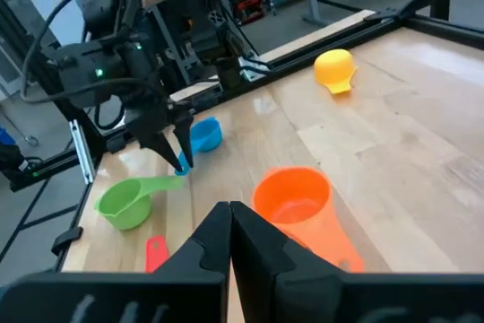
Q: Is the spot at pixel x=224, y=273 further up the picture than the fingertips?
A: no
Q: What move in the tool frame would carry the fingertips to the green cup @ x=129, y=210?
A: left: 113 mm, down: 158 mm, forward: 279 mm
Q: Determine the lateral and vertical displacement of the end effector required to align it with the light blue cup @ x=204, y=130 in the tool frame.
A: left: 1 mm, down: 77 mm
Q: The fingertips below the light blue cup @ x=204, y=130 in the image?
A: yes
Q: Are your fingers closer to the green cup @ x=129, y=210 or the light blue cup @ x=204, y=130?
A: green cup
